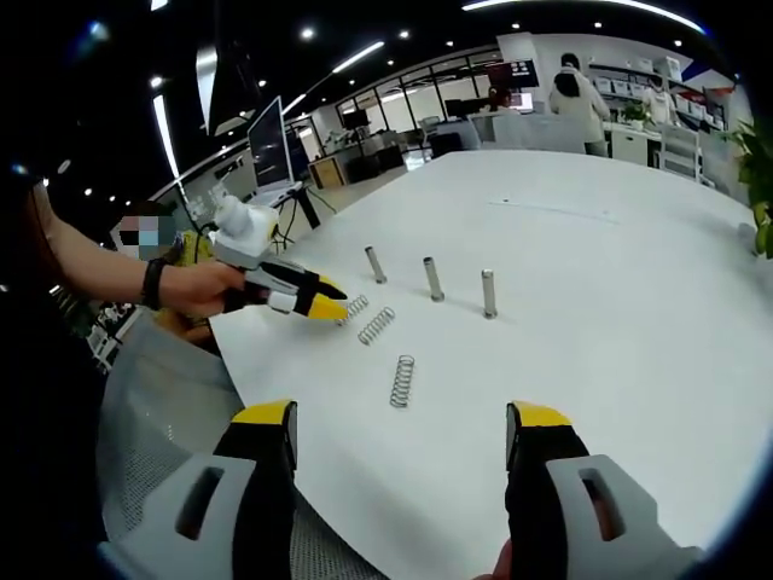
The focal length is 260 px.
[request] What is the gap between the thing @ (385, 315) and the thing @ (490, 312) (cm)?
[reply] 11 centimeters
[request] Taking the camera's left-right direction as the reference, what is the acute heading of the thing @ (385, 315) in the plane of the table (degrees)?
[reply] 45°
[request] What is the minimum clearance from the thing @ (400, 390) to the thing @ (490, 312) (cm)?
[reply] 9 centimeters
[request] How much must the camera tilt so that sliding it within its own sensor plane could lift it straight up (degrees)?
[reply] 35°
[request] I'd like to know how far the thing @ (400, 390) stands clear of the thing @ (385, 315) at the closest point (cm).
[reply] 5 centimeters
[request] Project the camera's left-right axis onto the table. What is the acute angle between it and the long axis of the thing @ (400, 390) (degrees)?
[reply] 78°
